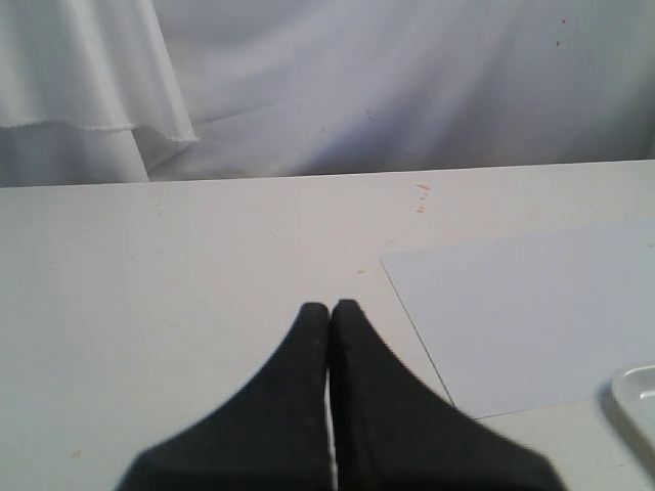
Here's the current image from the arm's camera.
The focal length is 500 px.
depth of point (155, 368): 40 cm
measured depth of the paper @ (532, 308): 44 cm
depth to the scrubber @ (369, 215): not in the image
